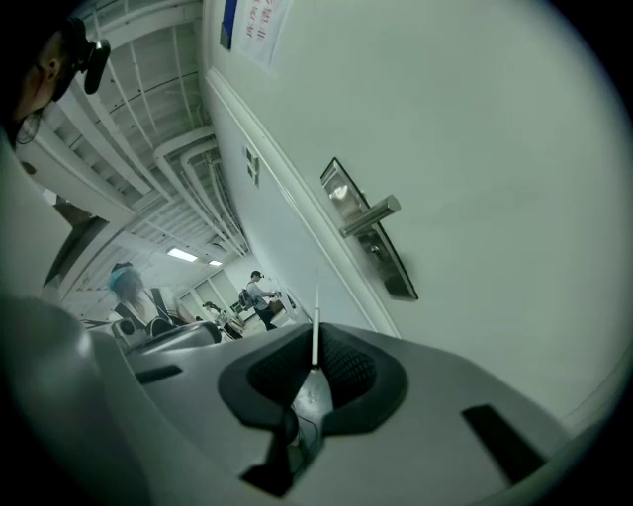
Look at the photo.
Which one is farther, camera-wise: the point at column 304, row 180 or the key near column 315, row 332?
the point at column 304, row 180
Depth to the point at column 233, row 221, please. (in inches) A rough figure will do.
98 in
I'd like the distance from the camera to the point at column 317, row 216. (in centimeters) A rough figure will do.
41 cm
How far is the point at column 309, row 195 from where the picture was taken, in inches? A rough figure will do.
15 in
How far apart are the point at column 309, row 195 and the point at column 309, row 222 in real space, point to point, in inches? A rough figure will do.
3 in
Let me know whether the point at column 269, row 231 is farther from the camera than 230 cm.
no
